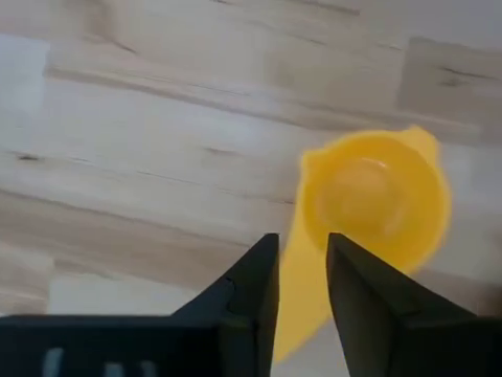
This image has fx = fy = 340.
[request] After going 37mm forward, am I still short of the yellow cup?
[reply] yes
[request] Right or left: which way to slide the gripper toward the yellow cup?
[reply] To grasp the yellow cup, the jaws have to slide right.
